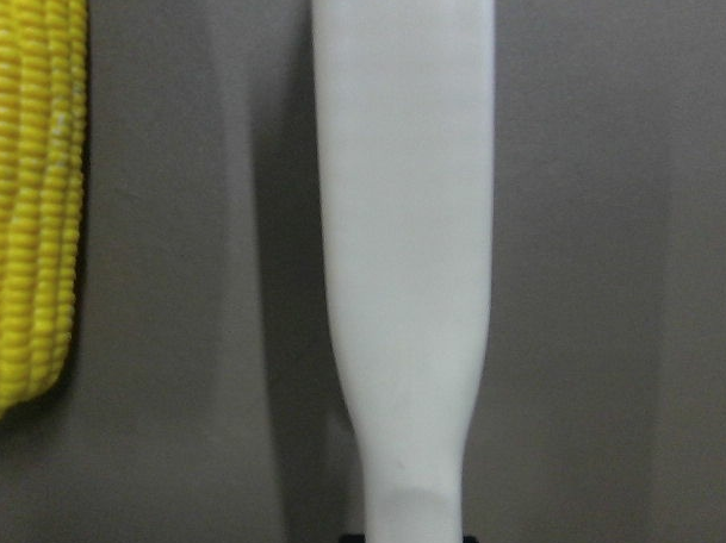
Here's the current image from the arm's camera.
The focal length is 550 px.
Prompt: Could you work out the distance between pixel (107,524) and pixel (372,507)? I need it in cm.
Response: About 11.9 cm.

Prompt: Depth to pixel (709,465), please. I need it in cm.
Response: About 21.5 cm.

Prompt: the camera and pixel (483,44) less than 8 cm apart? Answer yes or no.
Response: No.

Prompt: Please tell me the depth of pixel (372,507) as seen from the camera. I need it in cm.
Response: About 12.0 cm.

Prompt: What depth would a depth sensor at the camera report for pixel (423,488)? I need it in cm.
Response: About 11.6 cm.

